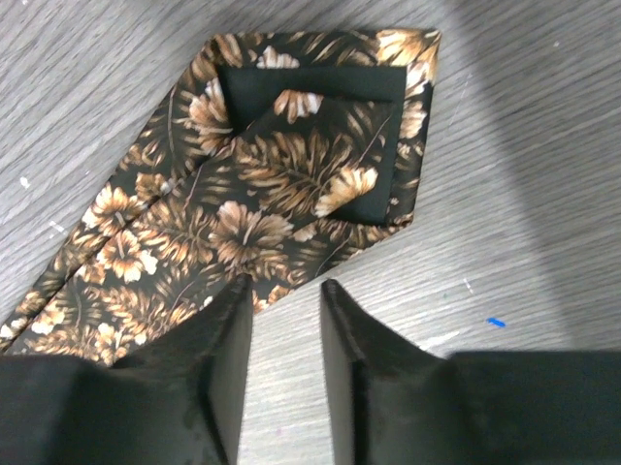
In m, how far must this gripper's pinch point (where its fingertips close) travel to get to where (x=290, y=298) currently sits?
0.017

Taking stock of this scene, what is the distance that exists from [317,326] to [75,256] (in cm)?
10.0

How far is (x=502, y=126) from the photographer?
0.379 feet

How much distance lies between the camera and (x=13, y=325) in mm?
186

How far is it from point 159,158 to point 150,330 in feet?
0.265

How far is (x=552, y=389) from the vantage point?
0.033m

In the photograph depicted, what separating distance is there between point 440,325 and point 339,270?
0.157ft

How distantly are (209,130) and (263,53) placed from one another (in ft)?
0.085

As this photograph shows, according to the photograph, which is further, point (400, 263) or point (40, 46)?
point (400, 263)

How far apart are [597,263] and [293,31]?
0.121 m

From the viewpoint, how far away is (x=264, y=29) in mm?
105

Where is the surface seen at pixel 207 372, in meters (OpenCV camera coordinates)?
(-0.017, 0.023, 0.068)

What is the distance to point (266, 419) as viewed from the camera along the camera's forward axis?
0.739ft

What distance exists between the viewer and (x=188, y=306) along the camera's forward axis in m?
0.160

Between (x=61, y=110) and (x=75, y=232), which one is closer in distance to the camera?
(x=61, y=110)

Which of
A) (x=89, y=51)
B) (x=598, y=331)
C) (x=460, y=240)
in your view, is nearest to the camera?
(x=89, y=51)

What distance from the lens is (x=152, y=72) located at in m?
0.114

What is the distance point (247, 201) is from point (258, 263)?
1.04 inches

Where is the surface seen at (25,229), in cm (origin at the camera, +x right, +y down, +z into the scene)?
(-11.0, -0.1, 15.5)

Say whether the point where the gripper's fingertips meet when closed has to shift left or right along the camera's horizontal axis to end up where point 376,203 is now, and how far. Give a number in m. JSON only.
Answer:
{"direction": "right", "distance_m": 0.029}

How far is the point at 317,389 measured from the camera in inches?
7.98

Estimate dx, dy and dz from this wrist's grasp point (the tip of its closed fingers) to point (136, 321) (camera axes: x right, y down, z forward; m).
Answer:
(-0.062, 0.016, 0.019)

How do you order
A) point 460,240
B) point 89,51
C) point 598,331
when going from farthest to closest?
point 598,331, point 460,240, point 89,51

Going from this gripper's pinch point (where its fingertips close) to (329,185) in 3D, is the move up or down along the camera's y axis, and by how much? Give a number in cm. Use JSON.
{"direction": "up", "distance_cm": 3.3}

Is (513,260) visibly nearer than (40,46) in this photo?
No

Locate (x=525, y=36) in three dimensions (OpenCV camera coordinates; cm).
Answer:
(5.1, -4.7, 10.2)

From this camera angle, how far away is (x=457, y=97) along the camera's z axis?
11.2 centimetres
